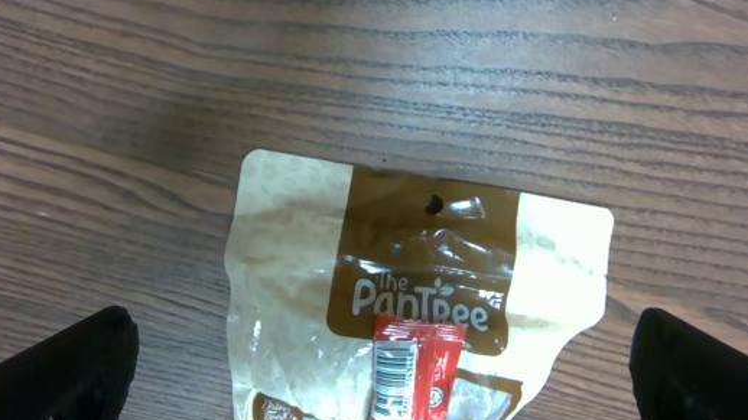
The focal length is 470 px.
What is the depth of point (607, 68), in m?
0.189
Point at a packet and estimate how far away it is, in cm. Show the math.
Location: (363, 244)
Opposite edges: (229, 285), (569, 338)
Apparent size = √((569 − 229)² + (338 − 285)²) = 344 px
Actual size ≈ 14.1 cm
Depth = focal length × actual size / apparent size = 470 × 14.1 / 344 = 19.3 cm
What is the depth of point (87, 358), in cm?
7.7
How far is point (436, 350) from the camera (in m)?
0.174
